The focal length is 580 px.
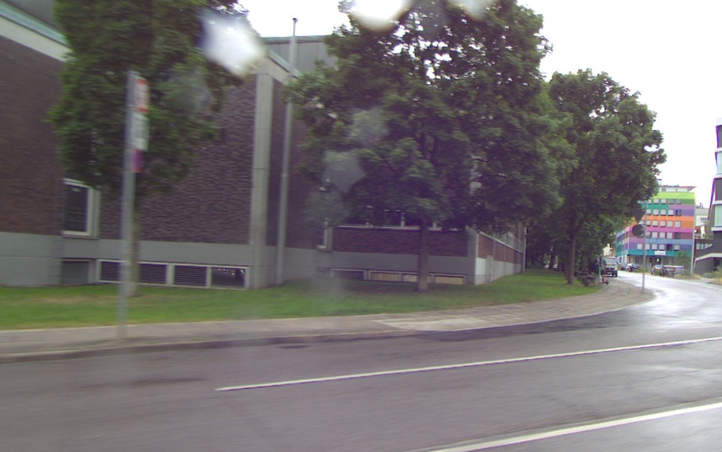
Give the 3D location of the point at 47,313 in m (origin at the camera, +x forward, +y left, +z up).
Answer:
(12.39, 6.33, -1.72)

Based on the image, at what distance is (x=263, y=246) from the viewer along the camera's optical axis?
22364 millimetres

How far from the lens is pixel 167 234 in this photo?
23.1 metres

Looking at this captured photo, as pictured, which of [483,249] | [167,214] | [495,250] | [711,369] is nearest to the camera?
[711,369]

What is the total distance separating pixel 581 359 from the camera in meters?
8.67

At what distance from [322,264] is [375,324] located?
15825 mm

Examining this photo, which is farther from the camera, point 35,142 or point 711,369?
point 35,142

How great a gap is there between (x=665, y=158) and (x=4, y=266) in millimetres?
28378

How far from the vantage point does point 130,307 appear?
13.8m

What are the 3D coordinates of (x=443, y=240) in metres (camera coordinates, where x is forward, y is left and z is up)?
(26.80, -3.86, -0.63)

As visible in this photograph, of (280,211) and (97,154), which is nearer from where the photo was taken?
(97,154)

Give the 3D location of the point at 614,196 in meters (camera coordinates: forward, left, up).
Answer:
(27.56, -12.48, 1.40)

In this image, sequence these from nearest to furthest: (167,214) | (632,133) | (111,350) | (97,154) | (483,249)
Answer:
(111,350), (97,154), (167,214), (632,133), (483,249)

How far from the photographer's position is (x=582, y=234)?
129 ft

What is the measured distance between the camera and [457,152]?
1765 cm

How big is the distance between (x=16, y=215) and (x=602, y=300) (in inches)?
814

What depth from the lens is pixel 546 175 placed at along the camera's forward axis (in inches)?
744

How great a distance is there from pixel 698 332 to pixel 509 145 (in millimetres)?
8674

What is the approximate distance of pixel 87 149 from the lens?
16.2 m

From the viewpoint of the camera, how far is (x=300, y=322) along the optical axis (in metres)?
12.6

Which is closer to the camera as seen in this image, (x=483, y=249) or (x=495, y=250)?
(x=483, y=249)

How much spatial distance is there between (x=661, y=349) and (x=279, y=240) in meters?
15.4

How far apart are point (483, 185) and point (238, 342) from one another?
46.5 ft
